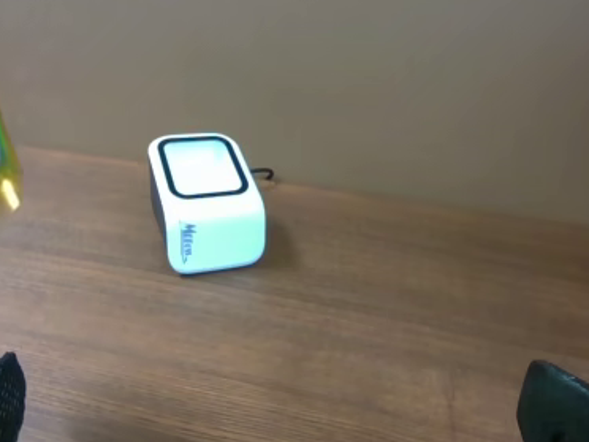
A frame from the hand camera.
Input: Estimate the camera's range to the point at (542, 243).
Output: Roughly 22.3 inches from the viewpoint.
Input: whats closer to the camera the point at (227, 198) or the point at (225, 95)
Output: Going with the point at (227, 198).
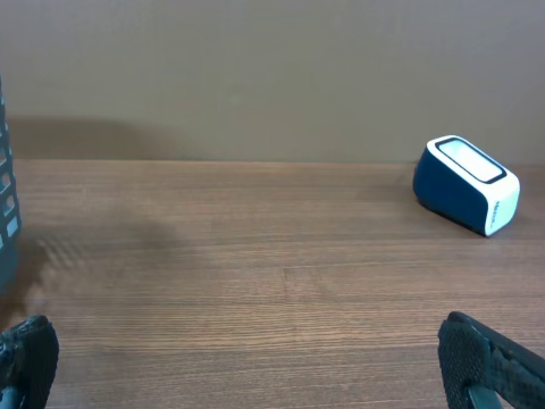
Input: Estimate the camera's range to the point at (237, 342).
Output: Roughly 11.8 inches from the viewpoint.
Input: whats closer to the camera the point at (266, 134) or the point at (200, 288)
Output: Going with the point at (200, 288).
